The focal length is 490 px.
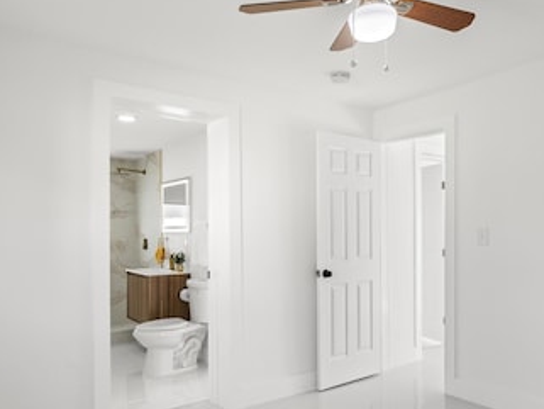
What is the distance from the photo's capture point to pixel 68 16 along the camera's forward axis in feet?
8.57

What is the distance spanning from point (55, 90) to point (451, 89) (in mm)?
2720

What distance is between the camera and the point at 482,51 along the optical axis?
2983mm

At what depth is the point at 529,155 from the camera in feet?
10.4

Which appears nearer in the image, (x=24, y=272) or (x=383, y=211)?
(x=24, y=272)

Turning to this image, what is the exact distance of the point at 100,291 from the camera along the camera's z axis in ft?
9.62

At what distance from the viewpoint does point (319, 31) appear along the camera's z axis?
8.93 ft

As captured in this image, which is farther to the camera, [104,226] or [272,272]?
[272,272]

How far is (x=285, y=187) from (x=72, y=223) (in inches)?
61.6

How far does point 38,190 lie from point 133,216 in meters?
3.95

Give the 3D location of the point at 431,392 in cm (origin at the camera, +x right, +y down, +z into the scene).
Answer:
(124, 146, 359)

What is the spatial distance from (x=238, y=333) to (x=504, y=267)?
194 centimetres

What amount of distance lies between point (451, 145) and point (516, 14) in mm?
1287

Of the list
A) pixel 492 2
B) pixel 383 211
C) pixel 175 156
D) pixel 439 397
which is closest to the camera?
pixel 492 2

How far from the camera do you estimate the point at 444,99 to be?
3.75m

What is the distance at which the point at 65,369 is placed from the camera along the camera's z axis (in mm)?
2807

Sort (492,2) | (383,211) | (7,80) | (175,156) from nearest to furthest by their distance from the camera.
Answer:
1. (492,2)
2. (7,80)
3. (383,211)
4. (175,156)

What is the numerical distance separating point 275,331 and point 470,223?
1668mm

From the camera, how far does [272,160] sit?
3.74 m

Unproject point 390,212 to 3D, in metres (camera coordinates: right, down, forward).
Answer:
(1.10, 0.09, 4.40)

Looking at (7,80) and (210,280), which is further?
(210,280)

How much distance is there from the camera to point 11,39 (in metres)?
2.80

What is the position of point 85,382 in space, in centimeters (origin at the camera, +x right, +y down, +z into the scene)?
(-108, 105, 286)
